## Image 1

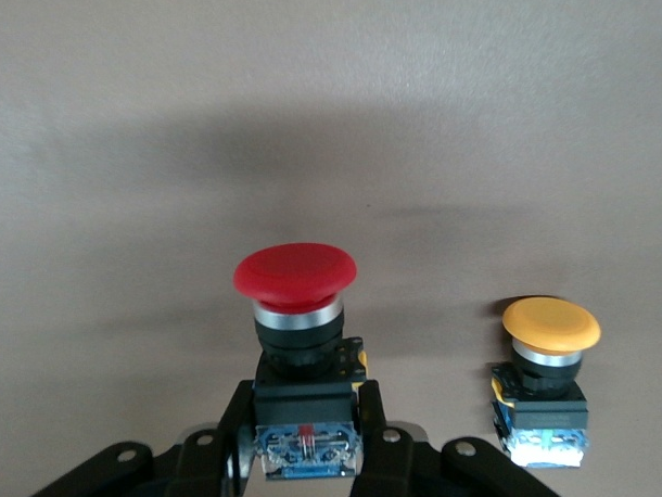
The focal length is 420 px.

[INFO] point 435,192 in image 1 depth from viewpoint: 19 cm
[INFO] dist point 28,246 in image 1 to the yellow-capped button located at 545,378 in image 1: 25 cm
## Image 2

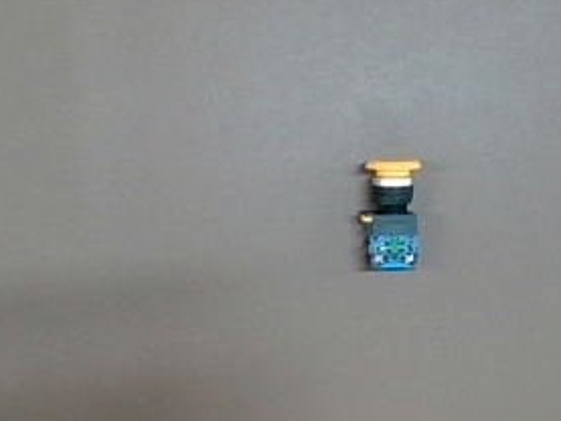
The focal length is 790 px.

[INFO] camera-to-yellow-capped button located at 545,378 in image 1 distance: 18 cm
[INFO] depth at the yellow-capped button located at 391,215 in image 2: 55 cm
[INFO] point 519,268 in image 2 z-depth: 59 cm
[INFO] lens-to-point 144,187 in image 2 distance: 57 cm
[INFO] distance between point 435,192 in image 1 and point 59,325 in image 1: 21 cm
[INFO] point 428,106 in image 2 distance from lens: 58 cm
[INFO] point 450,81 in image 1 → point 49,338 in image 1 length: 24 cm
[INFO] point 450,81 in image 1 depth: 17 cm
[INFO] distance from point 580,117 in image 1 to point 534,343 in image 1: 10 cm
